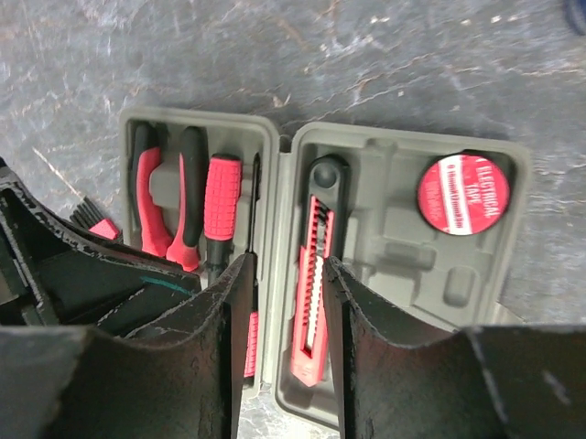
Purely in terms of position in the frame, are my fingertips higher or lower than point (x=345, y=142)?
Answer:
lower
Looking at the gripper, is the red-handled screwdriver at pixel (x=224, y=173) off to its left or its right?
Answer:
left
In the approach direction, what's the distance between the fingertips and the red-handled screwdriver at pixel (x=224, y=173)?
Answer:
86mm
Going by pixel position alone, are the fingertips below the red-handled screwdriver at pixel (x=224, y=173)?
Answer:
yes
